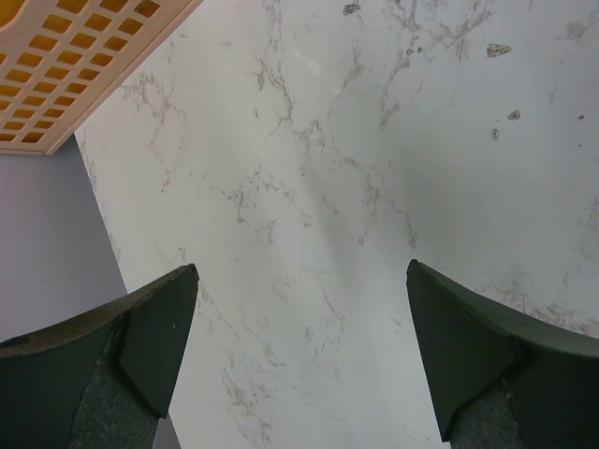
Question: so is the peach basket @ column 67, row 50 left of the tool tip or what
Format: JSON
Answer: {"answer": true}

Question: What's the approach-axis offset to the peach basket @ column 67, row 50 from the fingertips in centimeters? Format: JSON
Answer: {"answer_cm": 18.5}

